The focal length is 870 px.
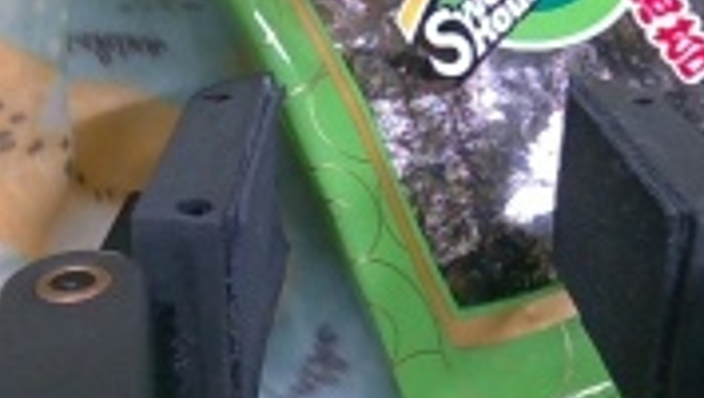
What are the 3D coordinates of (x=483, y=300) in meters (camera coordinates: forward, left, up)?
(0.110, -0.017, -0.013)

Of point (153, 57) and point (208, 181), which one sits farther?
point (153, 57)

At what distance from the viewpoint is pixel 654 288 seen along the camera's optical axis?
0.08 m

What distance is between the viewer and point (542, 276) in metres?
0.11

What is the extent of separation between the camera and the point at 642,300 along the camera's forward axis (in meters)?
0.08

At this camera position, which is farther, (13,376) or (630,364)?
(630,364)

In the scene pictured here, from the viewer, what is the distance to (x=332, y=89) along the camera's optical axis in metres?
0.11

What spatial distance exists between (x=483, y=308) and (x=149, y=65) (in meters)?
0.06

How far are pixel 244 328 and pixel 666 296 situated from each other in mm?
37

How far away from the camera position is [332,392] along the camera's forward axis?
0.12 m

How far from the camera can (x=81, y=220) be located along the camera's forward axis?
4.48 inches

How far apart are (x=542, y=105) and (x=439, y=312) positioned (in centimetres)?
3.3

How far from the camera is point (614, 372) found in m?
0.09

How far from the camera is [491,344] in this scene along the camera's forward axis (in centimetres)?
10.9

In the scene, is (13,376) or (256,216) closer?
(13,376)

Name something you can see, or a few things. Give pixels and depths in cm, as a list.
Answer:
- green seaweed snack packet (519, 9): 12.2 cm

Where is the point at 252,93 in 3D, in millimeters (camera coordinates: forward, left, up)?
(94, 11, 12)
